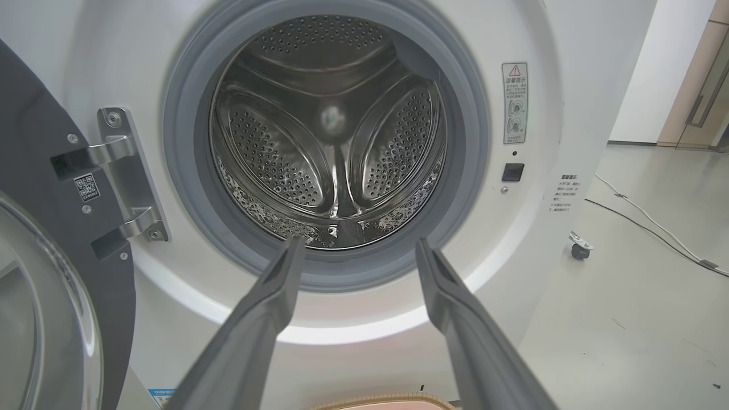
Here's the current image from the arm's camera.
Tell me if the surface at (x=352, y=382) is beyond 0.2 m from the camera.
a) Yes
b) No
a) Yes
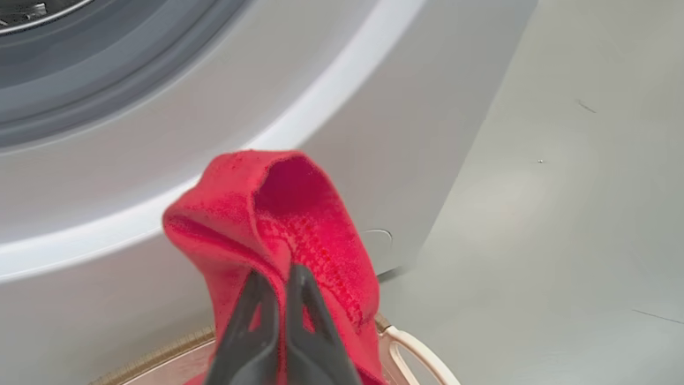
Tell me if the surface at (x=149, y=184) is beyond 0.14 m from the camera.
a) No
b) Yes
b) Yes
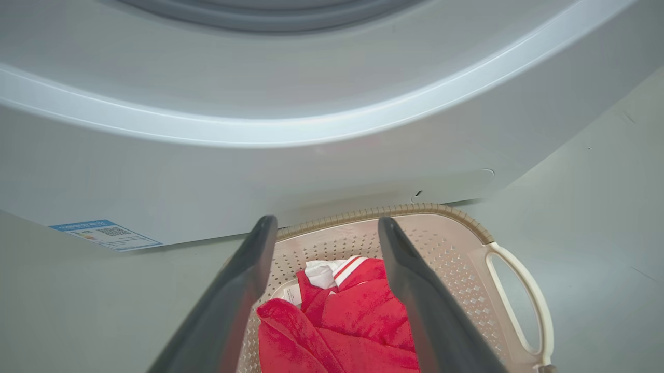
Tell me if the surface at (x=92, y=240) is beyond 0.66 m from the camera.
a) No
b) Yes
a) No
